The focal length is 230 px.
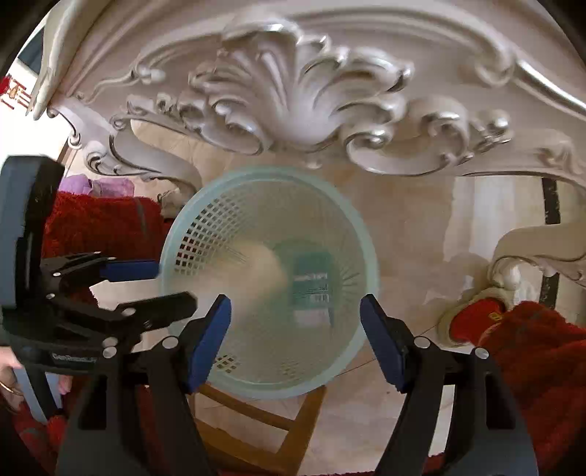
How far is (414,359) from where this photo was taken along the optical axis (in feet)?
0.217

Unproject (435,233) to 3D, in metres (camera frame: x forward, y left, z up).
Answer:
(0.435, -0.311, 0.010)

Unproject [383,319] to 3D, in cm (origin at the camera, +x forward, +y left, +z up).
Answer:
(8.8, -3.8, -3.5)

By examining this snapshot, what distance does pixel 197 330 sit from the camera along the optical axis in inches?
3.29

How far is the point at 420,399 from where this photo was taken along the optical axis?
45mm

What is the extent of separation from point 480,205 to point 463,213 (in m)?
0.069

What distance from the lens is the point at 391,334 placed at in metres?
0.078

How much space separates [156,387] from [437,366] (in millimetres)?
93

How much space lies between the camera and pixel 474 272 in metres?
0.390

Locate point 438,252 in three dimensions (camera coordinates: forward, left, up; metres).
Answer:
(0.425, -0.316, -0.031)

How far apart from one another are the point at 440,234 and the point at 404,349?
463mm

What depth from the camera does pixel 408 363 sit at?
0.214ft

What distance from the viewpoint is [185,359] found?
0.067 meters

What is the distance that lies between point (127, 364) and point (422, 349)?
0.115m

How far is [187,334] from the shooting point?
80mm

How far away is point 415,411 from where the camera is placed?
4.1 cm
